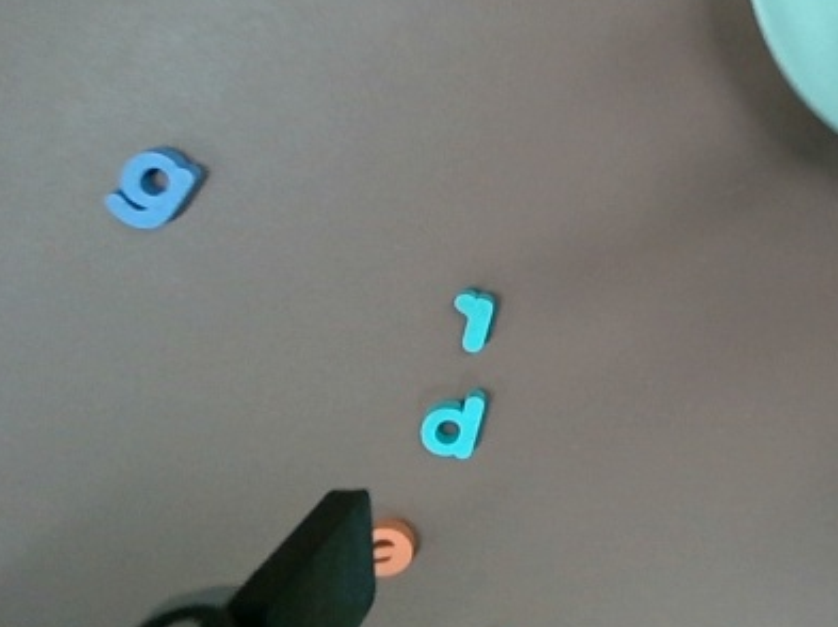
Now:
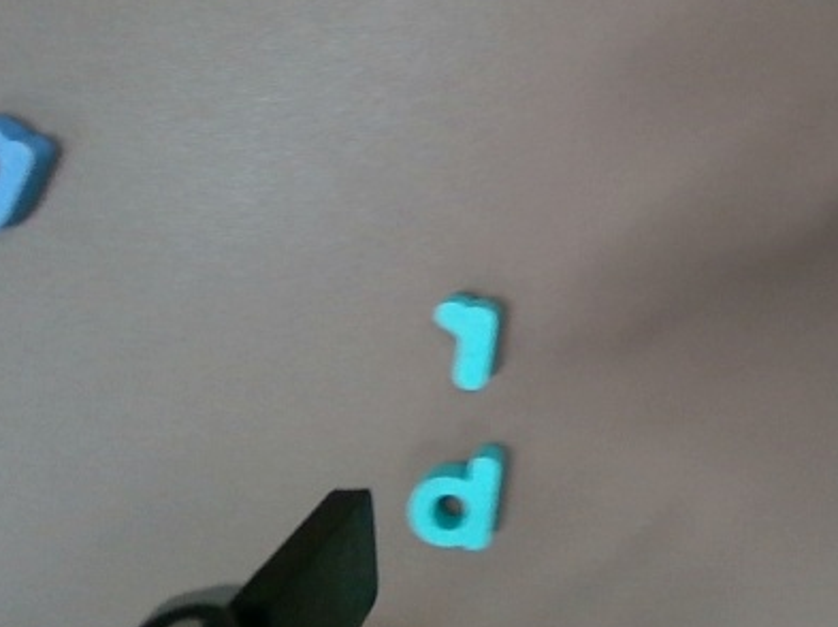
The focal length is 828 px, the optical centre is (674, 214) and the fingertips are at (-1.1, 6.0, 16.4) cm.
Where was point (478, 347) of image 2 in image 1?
[478, 324]
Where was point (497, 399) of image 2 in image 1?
[488, 359]
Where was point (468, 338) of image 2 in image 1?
[472, 318]
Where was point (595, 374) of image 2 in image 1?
[555, 346]
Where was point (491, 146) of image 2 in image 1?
[501, 193]
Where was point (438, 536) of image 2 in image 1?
[438, 448]
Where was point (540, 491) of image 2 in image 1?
[510, 421]
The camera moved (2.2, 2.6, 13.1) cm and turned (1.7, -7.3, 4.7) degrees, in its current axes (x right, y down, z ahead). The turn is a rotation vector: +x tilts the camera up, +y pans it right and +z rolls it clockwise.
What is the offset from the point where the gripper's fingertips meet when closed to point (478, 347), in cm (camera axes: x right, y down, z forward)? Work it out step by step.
Same point in image 1: (478, 324)
Lens distortion: small
Without the rotation = (478, 324) rotated by (-1.7, 7.3, -4.7) degrees = (596, 358)
Disparity in x = 596 - 478 = 118 px
Pixels from centre = 596 - 674 = -78 px
Depth = (focal length * move right - pixels from centre * move ahead) / disparity = (828 * 2.2 - (-78) * 13.1) / 118 = (1821.6 - (-1021.8)) / 118 = 2843.4 / 118 = 24.1 cm
Right of the camera = (x - centre x) * depth / focal length = (478 - 674) * 24.1 / 828 = -5.7 cm
Down from the camera = (y - centre y) * depth / focal length = (347 - 214) * 24.1 / 828 = 3.9 cm
From the fingertips = (right, down, depth) - fingertips = (-5.7, 3.9, 24.1) - (-1.1, 6.0, 16.4) = (-4.6, -2.1, 7.7) cm
Between the fingers? no
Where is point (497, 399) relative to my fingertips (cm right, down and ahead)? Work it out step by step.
Same point in image 1: (488, 359)
Lens distortion: small
Without the rotation = (488, 359) rotated by (-1.7, 7.3, -4.7) degrees = (609, 392)
Disparity in x = 609 - 497 = 112 px
Pixels from centre = 609 - 674 = -65 px
Depth = (focal length * move right - pixels from centre * move ahead) / disparity = (828 * 2.2 - (-65) * 13.1) / 112 = (1821.6 - (-851.5)) / 112 = 2673.1 / 112 = 23.9 cm
Right of the camera = (x - centre x) * depth / focal length = (497 - 674) * 23.9 / 828 = -5.1 cm
Down from the camera = (y - centre y) * depth / focal length = (399 - 214) * 23.9 / 828 = 5.3 cm
From the fingertips = (right, down, depth) - fingertips = (-5.1, 5.3, 23.9) - (-1.1, 6.0, 16.4) = (-4.0, -0.7, 7.5) cm
Between the fingers? no
